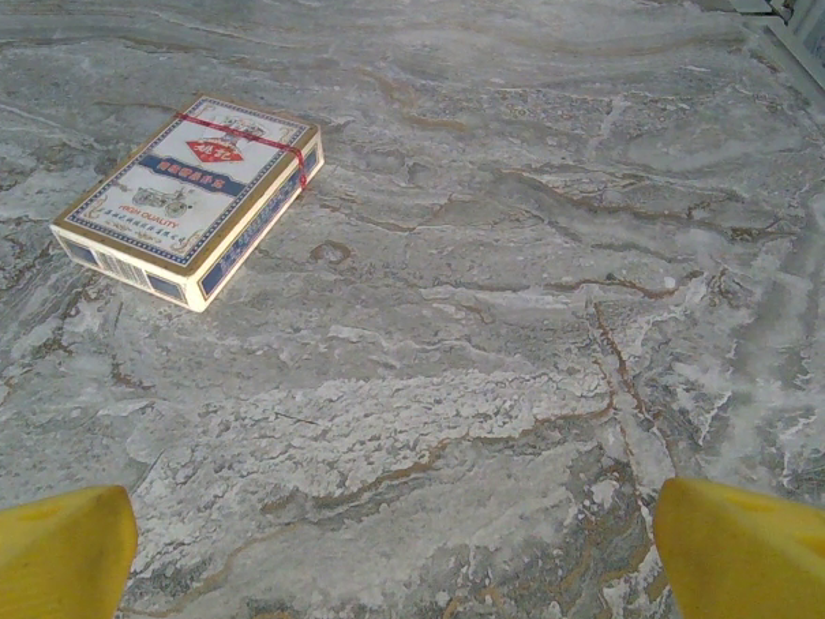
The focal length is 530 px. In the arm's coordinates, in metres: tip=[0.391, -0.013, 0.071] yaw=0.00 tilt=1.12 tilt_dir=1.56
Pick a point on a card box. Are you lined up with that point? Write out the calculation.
Card box: at (191, 198)
Spot straight below the gripper: (394, 578)
Error right in the image ≈ -0.071 m
Error up in the image ≈ 0.120 m
Image right, in the arm's axes = (cos(yaw), sin(yaw)) = (cos(0.00), sin(0.00)) = (1.000, 0.000)
Image up, in the arm's axes = (-sin(yaw), cos(yaw)) = (0.000, 1.000)
Move = error right * image right + error up * image up = -0.071 * (1.000, 0.000) + 0.120 * (0.000, 1.000) = (-0.071, 0.120) m
Goal = tip + move = (0.391, -0.013) + (-0.071, 0.120) = (0.320, 0.107) m
Distance to move = sqrt((-0.071)^2 + 0.120^2) = 0.139 m
Lined up (within 0.02 m)? 0.139 >= 0.02, so no
